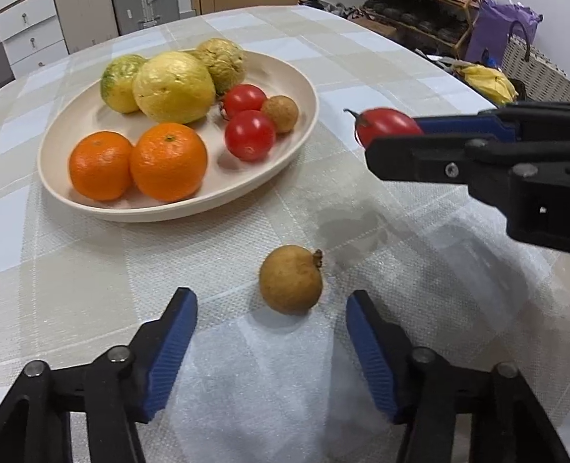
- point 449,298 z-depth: 156 mm.
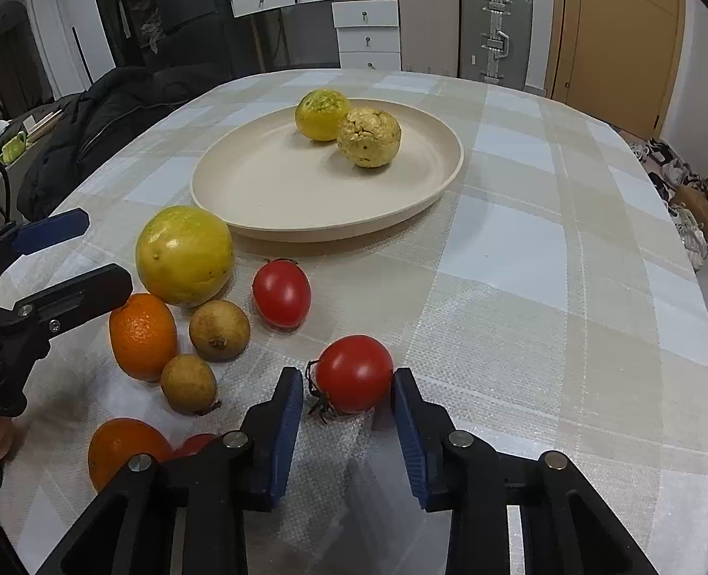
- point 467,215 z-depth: 197 mm.
